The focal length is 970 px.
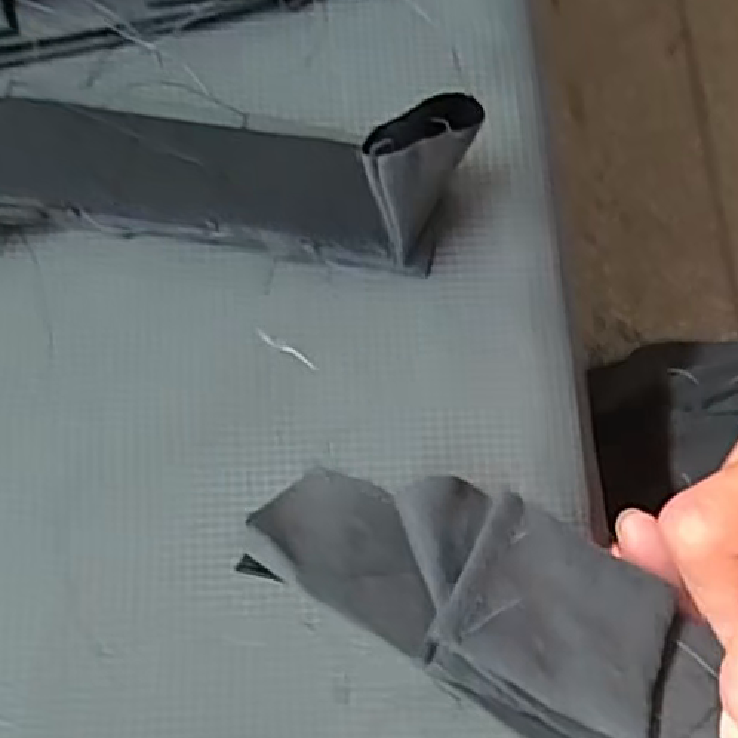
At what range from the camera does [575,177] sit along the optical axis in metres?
1.28

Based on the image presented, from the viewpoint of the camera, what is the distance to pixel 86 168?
343 millimetres

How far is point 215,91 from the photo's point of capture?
1.162 ft

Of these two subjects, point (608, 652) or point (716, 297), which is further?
point (716, 297)

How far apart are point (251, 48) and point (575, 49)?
3.523 ft

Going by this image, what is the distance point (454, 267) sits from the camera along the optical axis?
326 millimetres

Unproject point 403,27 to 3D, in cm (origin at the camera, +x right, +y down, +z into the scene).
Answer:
(1.4, -12.2, 36.8)

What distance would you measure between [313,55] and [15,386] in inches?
6.10

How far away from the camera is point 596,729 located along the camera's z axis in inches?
7.84

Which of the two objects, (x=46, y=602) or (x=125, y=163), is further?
(x=125, y=163)

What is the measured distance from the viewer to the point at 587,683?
202 millimetres

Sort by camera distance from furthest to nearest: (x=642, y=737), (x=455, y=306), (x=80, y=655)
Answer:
(x=455, y=306), (x=80, y=655), (x=642, y=737)

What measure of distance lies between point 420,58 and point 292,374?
0.417 feet

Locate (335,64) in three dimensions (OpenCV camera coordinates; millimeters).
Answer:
(-10, -107, 364)

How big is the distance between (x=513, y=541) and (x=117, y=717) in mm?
140

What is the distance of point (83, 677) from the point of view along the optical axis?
0.29m

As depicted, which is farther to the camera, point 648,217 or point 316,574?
point 648,217

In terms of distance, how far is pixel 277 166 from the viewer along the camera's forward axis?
337mm

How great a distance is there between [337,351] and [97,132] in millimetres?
108

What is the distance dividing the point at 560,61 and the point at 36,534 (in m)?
1.18

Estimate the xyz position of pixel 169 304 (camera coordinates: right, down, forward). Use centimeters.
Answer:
(-6.4, -2.0, 33.2)

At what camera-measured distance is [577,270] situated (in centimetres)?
122.5

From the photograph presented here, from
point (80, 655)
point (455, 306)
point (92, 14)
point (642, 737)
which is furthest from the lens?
point (92, 14)
